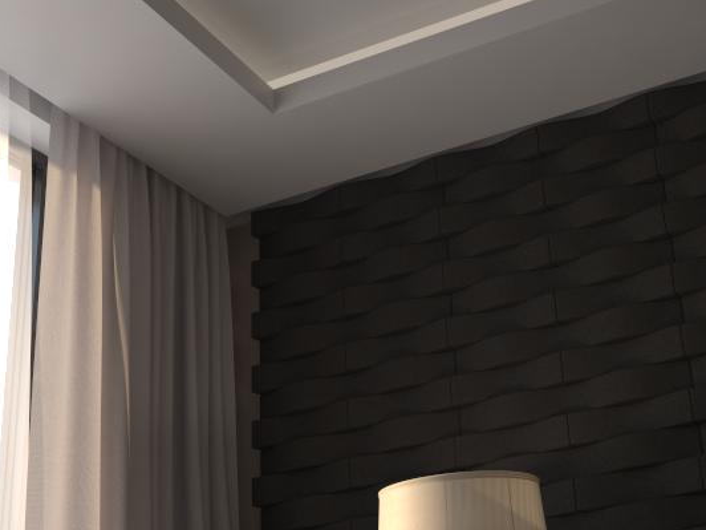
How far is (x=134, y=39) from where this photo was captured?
3.40 meters

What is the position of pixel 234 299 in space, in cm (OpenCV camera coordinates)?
(-44, 13, 457)

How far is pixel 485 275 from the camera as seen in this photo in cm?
390

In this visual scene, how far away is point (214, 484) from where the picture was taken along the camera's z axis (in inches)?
162

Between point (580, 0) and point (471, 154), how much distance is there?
0.89m

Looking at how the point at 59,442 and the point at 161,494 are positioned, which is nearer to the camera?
the point at 59,442

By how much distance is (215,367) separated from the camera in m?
4.28

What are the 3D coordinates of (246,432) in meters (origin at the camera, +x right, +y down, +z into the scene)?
(-0.37, 0.60, 4.35)

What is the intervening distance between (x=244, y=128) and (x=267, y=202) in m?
0.60

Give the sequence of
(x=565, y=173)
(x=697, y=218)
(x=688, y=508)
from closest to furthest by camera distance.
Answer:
(x=688, y=508) < (x=697, y=218) < (x=565, y=173)

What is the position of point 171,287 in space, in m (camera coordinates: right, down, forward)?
(-0.60, 0.07, 4.14)

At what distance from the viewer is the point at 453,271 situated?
3.94m

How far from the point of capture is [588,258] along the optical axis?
3667 mm

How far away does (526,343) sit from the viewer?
12.2 ft

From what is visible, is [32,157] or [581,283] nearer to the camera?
[581,283]

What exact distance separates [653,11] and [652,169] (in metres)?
0.56

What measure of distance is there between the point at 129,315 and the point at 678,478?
1.76 meters

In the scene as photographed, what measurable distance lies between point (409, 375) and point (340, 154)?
80 cm

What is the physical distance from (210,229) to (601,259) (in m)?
1.56

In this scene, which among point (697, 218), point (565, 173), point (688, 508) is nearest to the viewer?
point (688, 508)

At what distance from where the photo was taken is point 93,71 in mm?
3563

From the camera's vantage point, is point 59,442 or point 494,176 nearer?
point 59,442

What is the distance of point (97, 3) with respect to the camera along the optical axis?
3.23 meters
